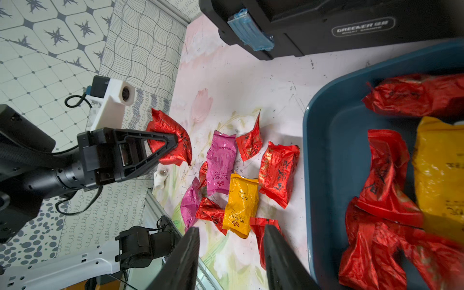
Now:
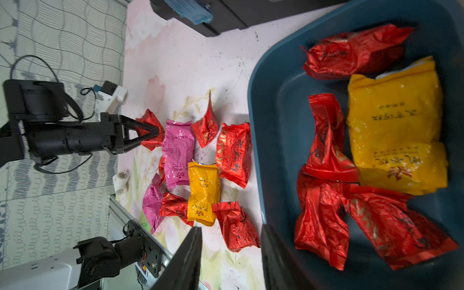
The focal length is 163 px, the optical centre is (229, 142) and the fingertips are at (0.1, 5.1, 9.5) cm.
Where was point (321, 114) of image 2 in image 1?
[381, 149]
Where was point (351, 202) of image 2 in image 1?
[414, 248]
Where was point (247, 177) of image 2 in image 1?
[289, 198]
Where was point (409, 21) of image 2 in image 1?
out of view
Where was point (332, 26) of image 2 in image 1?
[404, 67]
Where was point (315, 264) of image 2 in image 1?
out of view
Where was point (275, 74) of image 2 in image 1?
[332, 104]
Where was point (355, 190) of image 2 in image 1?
[419, 236]
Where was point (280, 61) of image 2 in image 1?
[340, 92]
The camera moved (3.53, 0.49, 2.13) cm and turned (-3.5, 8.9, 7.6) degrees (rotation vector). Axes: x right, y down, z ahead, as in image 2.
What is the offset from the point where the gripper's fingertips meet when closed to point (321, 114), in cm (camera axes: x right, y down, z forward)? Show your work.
In image 1: (381, 149)
Lens distortion: small
Corrected for the turn = (381, 149) rotated by (3.5, -8.9, -7.6) degrees = (339, 123)
Shift in x = 339 - 321 = 18 px
Pixels from centre = 339 - 229 = 110 px
Depth = (focal length * move right - pixels from centre * move ahead) / shift = (163 * 3.53 - 110 * 2.13) / 18 = (575.39 - 234.3) / 18 = 341.09 / 18 = 18.9 cm
Right of the camera ~ 10.7 cm
Down from the camera ~ -3.0 cm
Offset = (right, down, depth) - fingertips = (10.7, -3.0, 18.9) - (0.1, 5.1, 9.5) = (10.6, -8.1, 9.4) cm
Between the fingers? no
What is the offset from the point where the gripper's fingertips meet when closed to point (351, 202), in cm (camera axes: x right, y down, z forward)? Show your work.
In image 1: (414, 248)
Lens distortion: small
Corrected for the turn = (414, 248) rotated by (3.5, -8.9, -7.6) degrees = (369, 201)
Shift in x = 369 - 351 = 18 px
Pixels from centre = 369 - 229 = 140 px
Depth = (focal length * move right - pixels from centre * move ahead) / shift = (163 * 3.53 - 140 * 2.13) / 18 = (575.39 - 298.2) / 18 = 277.19 / 18 = 15.4 cm
Right of the camera ~ 11.5 cm
Down from the camera ~ 5.4 cm
Offset = (right, down, depth) - fingertips = (11.5, 5.4, 15.4) - (0.1, 5.1, 9.5) = (11.4, 0.3, 5.9) cm
Between the fingers? no
